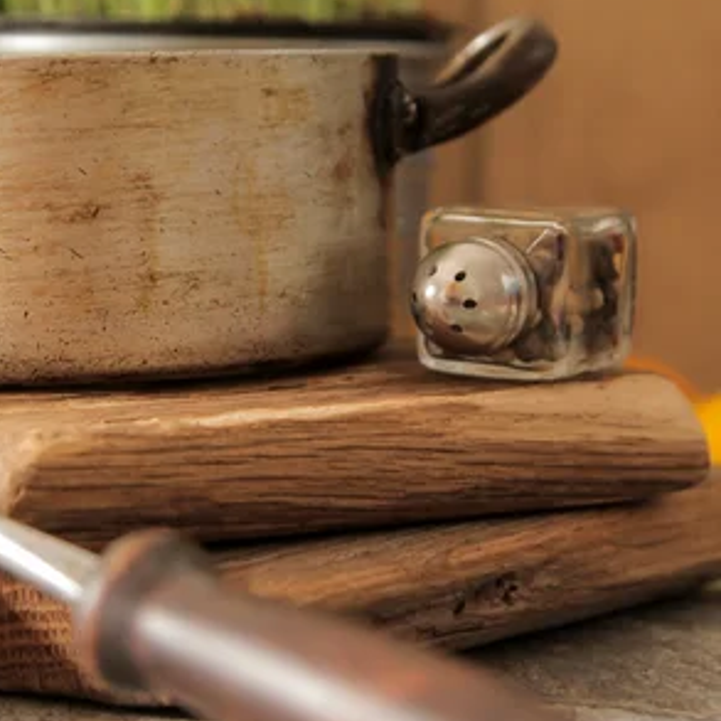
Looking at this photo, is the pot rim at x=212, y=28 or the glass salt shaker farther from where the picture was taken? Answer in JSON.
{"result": "pot rim"}
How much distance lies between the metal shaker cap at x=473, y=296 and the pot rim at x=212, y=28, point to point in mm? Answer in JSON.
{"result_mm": 165}
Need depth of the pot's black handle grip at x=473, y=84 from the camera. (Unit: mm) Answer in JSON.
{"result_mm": 683}
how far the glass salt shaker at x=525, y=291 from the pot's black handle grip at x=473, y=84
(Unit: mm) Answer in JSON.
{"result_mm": 75}
